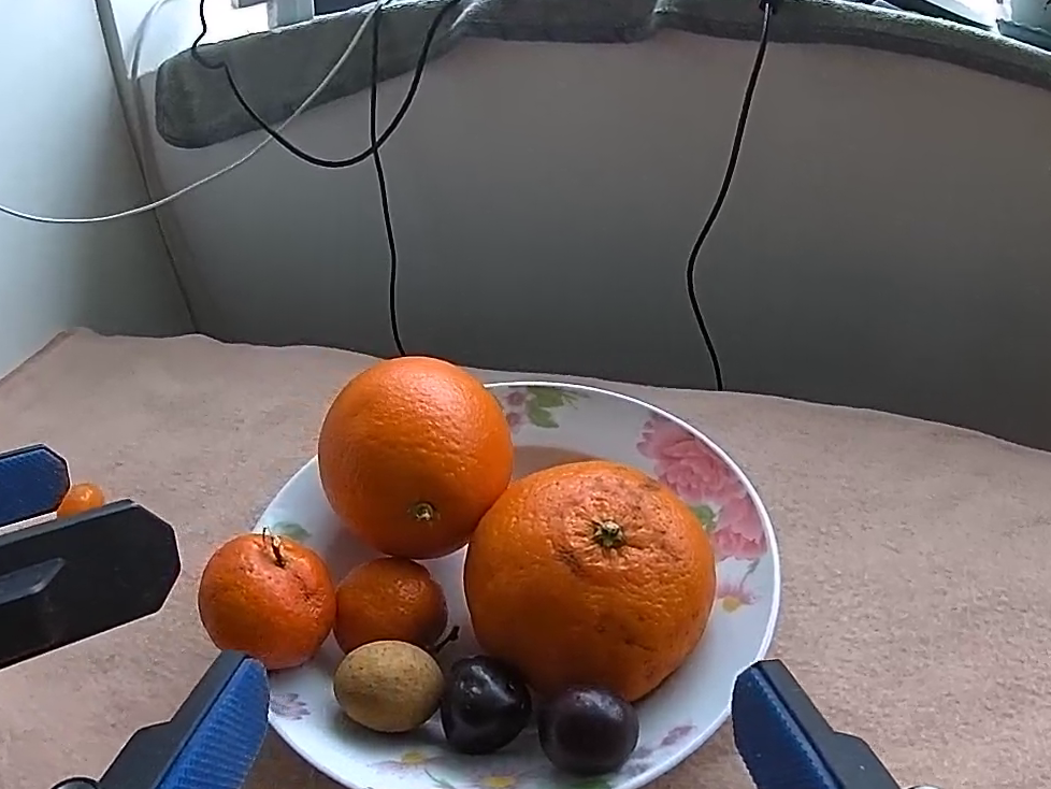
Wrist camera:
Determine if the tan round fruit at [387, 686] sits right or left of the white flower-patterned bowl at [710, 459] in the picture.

left

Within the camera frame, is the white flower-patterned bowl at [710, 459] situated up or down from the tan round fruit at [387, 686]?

up

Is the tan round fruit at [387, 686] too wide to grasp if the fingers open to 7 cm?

no

